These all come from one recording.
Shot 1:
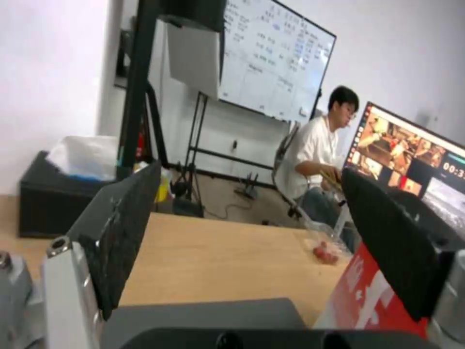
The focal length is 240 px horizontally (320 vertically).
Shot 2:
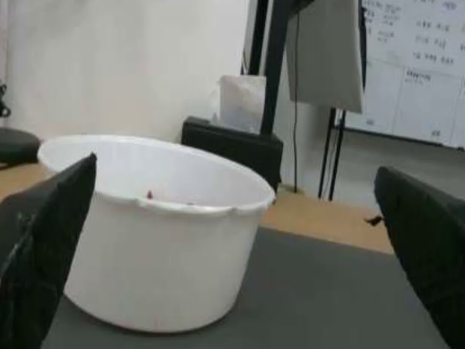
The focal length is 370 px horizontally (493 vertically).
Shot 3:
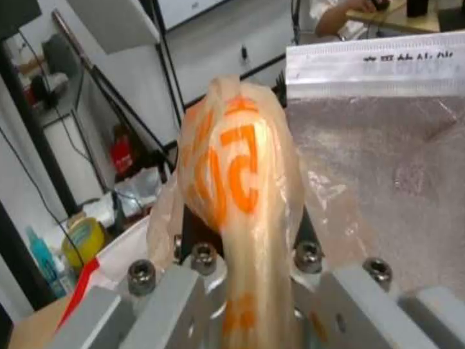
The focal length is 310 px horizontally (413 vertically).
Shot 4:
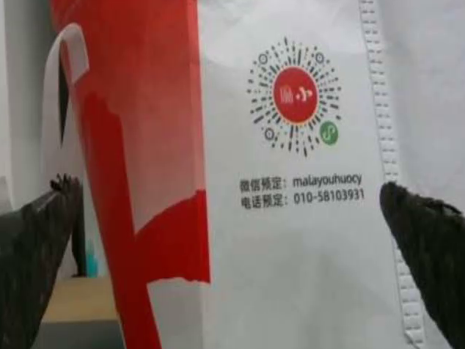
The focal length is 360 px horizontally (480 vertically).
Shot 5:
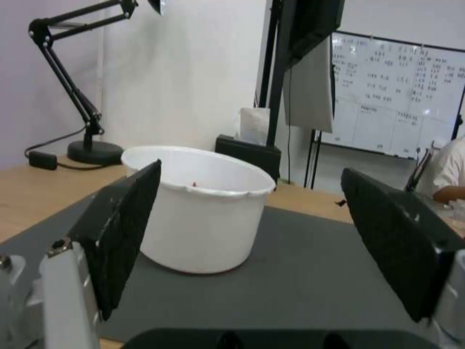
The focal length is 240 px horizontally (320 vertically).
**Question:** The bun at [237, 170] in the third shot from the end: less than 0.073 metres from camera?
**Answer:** no

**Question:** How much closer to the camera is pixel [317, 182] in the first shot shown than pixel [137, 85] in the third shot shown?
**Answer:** 0.60 metres

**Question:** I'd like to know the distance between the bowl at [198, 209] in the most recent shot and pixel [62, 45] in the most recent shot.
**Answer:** roughly 0.79 metres

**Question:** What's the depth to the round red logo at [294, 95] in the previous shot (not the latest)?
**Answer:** roughly 0.18 metres

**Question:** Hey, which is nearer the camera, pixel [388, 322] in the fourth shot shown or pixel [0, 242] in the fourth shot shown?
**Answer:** pixel [0, 242] in the fourth shot shown

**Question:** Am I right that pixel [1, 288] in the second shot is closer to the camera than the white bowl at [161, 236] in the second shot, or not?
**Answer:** yes

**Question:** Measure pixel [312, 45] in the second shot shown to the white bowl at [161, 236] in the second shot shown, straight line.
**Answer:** roughly 1.80 metres

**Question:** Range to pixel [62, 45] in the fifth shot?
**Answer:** roughly 0.76 metres

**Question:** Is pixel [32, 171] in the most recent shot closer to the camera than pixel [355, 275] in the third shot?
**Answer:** no

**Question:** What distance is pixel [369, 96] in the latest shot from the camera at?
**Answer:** roughly 2.70 metres

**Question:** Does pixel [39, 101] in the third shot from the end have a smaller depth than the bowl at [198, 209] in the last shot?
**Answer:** no

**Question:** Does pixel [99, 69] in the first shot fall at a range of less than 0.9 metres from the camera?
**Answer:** yes

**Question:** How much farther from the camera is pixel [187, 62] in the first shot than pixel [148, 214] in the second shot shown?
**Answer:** 1.46 metres

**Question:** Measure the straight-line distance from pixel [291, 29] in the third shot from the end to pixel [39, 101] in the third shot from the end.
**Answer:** roughly 2.24 metres

